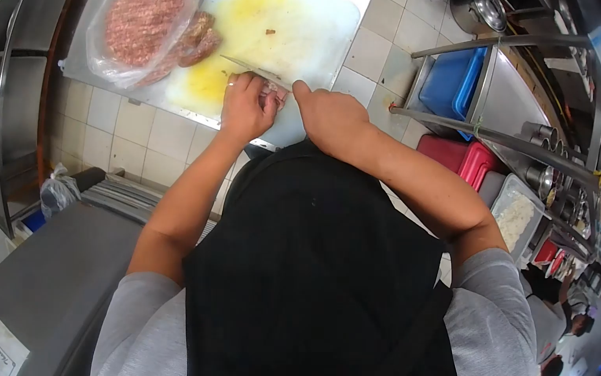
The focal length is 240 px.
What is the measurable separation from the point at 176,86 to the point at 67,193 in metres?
1.12

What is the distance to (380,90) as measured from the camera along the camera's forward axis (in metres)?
1.32

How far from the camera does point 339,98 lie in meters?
0.34

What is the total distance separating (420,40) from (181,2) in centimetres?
143.6

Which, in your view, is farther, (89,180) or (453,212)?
(89,180)

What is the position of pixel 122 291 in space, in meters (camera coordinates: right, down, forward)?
(-0.204, 0.124, 0.207)

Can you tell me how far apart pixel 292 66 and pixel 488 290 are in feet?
1.70

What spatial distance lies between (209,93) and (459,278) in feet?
1.86

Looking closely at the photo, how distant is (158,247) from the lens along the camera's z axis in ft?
1.01

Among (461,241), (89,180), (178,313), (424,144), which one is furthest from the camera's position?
(424,144)

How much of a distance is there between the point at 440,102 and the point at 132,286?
53.72 inches

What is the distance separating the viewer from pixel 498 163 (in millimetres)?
862

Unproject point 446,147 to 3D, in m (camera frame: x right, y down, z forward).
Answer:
(0.994, -0.267, 1.404)

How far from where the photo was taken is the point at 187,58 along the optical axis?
16.28 inches

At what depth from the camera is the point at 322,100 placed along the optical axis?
339 mm

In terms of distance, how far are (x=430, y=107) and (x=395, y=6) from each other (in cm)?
68.7

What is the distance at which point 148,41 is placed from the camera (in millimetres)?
369

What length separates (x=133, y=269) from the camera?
275 mm

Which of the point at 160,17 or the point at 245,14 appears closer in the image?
the point at 160,17

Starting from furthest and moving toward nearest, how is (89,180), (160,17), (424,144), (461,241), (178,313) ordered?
(424,144) → (89,180) → (160,17) → (461,241) → (178,313)

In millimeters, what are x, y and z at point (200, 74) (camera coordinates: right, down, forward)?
(-212, -249, 451)

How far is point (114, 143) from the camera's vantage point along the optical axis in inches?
50.09

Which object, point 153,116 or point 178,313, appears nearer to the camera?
point 178,313
